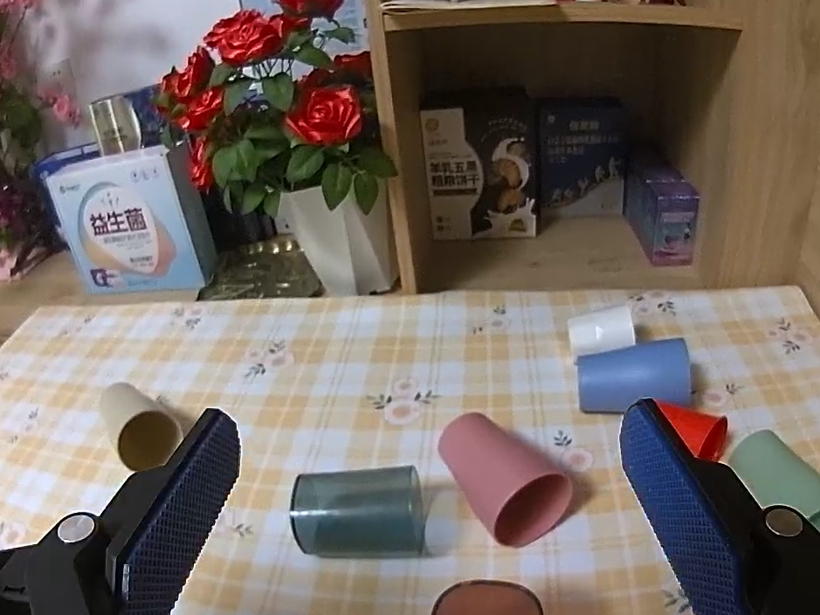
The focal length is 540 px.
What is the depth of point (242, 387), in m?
0.57
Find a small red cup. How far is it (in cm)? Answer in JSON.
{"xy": [697, 430], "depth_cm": 38.0}
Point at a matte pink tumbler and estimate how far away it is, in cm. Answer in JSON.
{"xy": [505, 491], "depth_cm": 35.0}
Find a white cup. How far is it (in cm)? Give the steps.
Location: (602, 331)
Edges: (568, 336), (635, 324)
Apparent size = sqrt((635 - 568)^2 + (336 - 324)^2) = 68 px
Actual size ≈ 6.9 cm
Distance from the camera = focal length * actual size / apparent size = 540 * 6.9 / 68 = 54.8 cm
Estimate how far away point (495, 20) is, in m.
0.52
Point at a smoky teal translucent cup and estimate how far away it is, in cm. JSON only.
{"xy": [358, 513], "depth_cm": 35.2}
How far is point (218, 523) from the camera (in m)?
0.41
